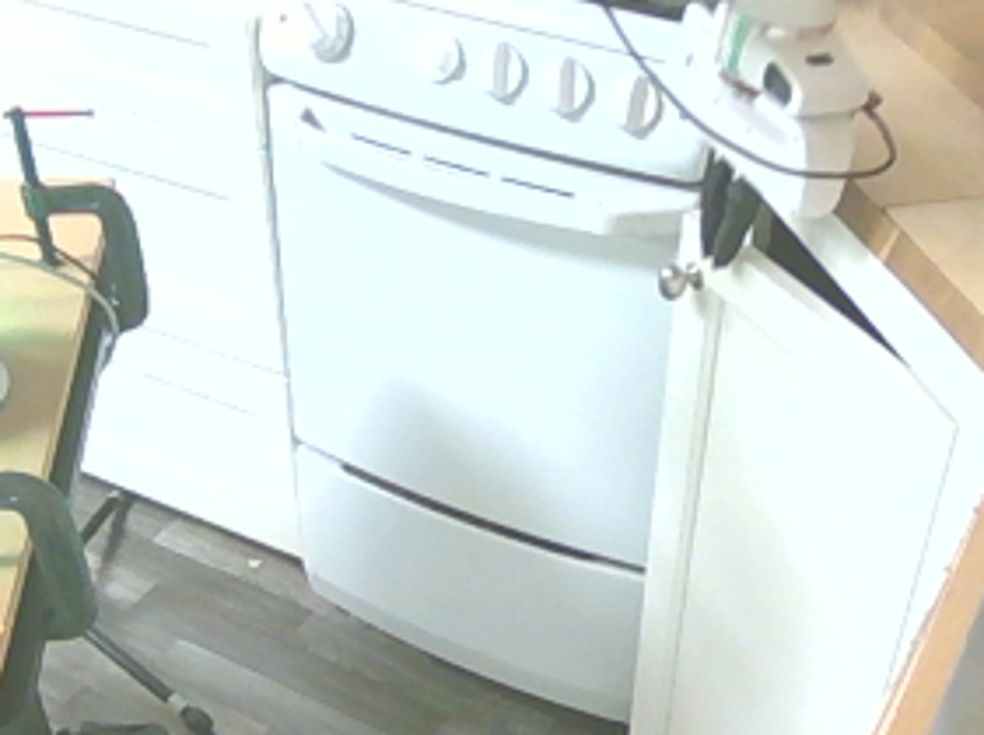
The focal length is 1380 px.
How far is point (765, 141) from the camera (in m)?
1.00
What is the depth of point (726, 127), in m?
1.03
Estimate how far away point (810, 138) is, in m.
0.95
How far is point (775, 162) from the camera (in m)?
0.99
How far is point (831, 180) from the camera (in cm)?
97.2
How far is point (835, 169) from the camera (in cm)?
96.9
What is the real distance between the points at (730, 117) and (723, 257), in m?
0.12
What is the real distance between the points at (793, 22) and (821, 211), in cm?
13.3
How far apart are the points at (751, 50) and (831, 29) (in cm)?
6.0
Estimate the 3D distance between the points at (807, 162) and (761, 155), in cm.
5.7
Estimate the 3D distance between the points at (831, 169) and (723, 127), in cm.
10.9
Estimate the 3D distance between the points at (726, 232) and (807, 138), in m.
0.15
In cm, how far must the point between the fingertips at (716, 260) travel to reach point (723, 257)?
1.5
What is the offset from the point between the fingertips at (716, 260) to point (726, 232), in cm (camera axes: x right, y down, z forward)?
0.4, -1.7, -3.8
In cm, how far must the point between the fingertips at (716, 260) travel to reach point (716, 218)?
4.5
